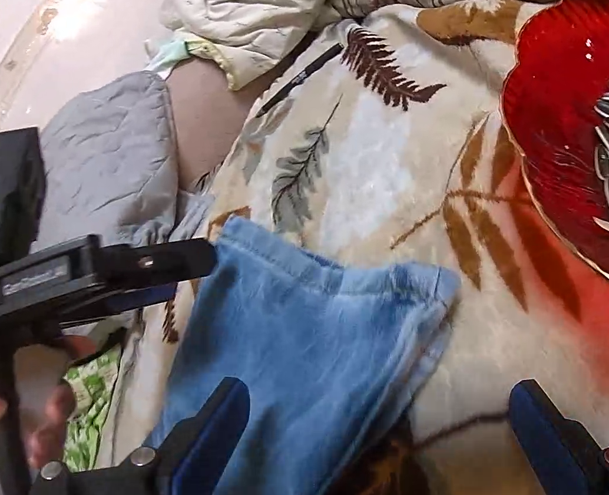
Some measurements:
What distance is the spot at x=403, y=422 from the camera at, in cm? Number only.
13.4
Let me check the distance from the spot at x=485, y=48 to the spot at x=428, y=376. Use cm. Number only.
20.2
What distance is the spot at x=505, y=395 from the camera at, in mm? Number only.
112
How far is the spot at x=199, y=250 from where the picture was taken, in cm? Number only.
14.7
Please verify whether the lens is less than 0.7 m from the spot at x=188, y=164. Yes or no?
Yes.
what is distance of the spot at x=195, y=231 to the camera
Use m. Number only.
0.425
